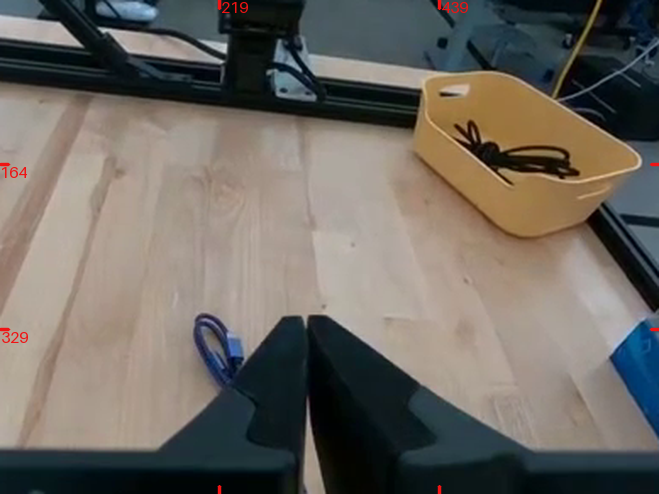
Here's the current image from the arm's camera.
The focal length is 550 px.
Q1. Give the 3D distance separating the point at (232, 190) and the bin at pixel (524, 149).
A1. Best guess: 32.3 centimeters.

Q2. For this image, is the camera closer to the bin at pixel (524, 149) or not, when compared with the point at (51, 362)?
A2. No.

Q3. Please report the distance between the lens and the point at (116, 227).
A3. About 43.1 centimeters.

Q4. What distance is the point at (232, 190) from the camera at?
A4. 50.4 centimeters.

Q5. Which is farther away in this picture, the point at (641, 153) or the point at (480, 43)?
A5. The farther one is the point at (480, 43).

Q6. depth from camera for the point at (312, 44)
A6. 289.7 centimeters or so.

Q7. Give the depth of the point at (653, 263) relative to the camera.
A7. It's roughly 54.2 centimeters from the lens.

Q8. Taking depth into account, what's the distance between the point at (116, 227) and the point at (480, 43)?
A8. Looks like 333.5 centimeters.

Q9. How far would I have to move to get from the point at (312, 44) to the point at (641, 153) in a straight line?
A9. Just about 165.8 centimeters.

